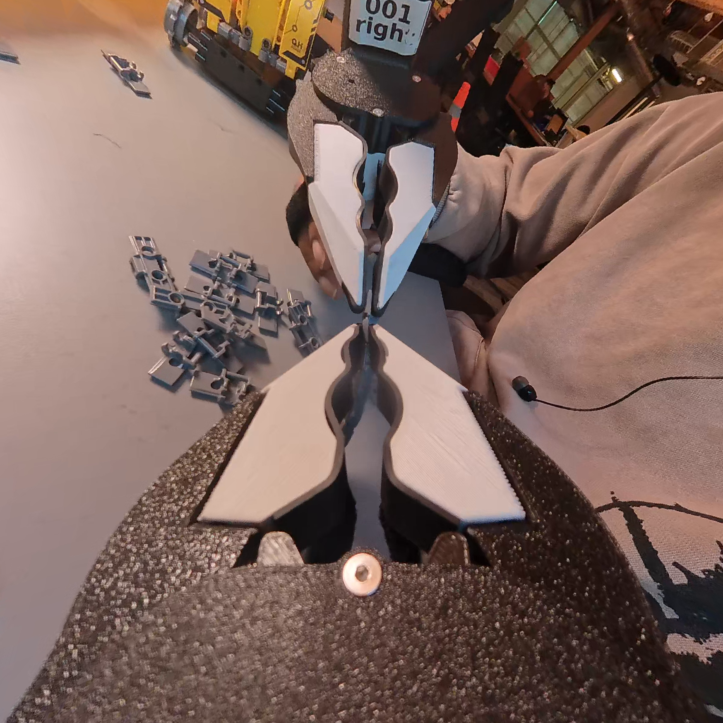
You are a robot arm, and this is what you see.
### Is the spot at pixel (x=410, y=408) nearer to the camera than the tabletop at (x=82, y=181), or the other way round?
the spot at pixel (x=410, y=408)

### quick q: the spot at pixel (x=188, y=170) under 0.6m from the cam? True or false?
true

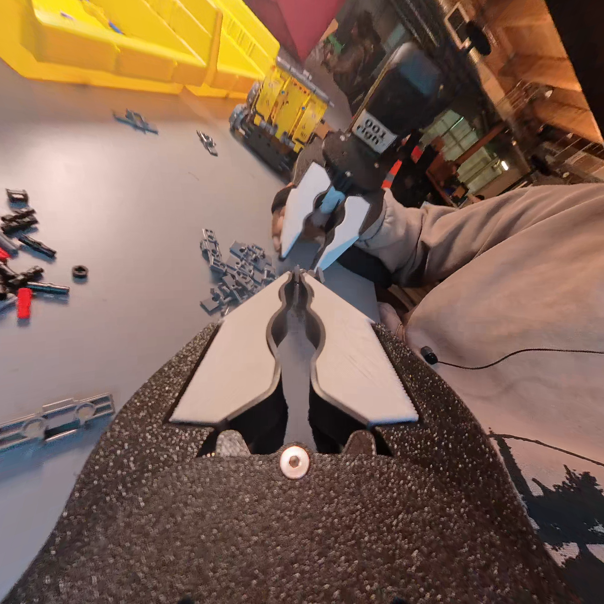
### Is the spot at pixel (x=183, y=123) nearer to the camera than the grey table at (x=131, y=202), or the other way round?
the grey table at (x=131, y=202)

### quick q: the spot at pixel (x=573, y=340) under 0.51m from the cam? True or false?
true

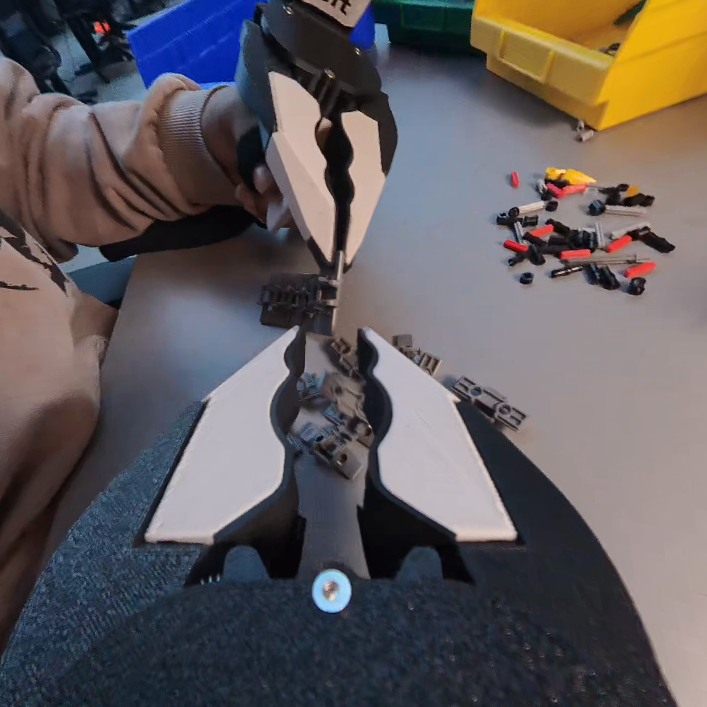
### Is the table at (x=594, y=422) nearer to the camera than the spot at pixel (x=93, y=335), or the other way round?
the table at (x=594, y=422)

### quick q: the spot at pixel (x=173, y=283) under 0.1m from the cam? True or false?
false

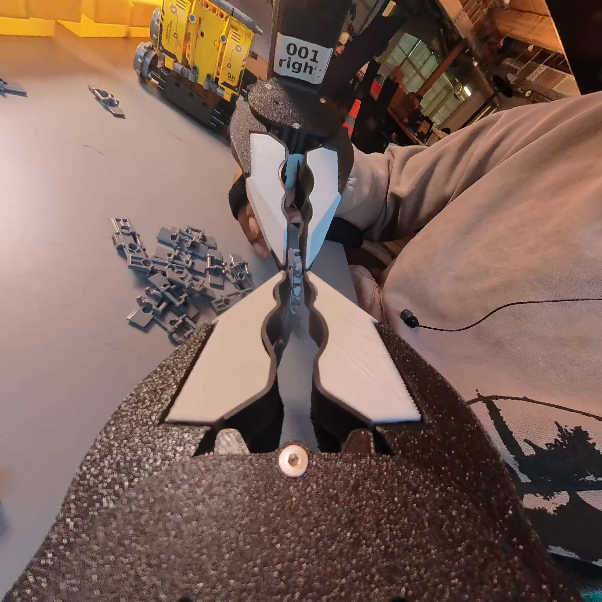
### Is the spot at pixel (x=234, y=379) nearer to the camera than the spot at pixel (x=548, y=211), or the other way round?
the spot at pixel (x=234, y=379)

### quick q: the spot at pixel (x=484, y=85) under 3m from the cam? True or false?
false

